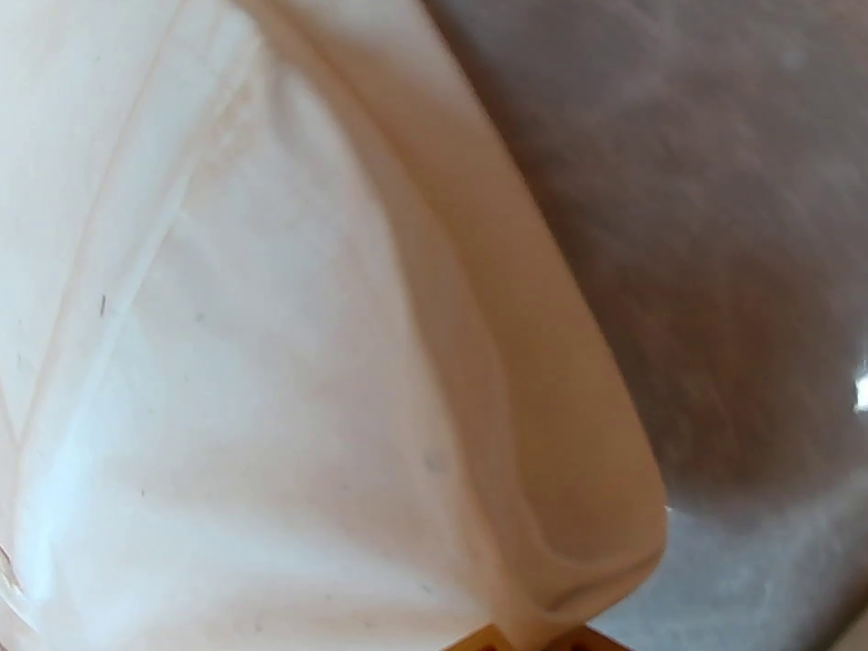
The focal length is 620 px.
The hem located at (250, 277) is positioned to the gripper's left.
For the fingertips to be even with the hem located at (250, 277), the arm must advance 4.6 cm.
